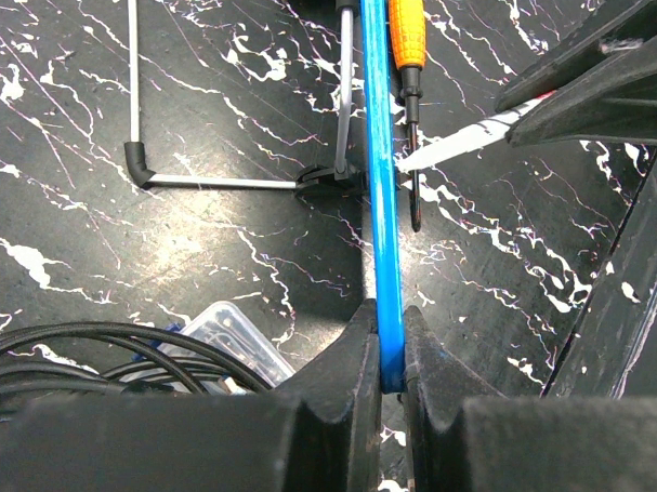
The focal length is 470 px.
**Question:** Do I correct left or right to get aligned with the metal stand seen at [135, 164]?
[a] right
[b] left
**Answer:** b

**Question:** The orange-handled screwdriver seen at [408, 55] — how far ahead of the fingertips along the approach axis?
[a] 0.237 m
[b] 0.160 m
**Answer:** a

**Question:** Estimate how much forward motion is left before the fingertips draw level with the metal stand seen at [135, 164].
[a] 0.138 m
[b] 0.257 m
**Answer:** a

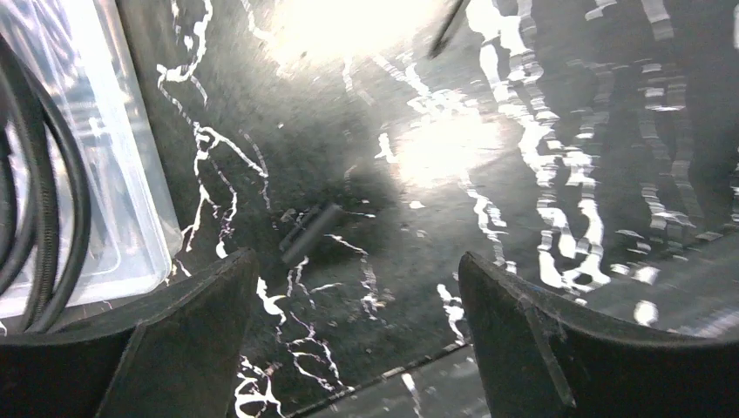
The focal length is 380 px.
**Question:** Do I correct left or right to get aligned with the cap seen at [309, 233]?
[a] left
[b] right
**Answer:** a

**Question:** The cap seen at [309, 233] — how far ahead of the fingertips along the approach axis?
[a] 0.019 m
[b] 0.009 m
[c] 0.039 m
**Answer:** c

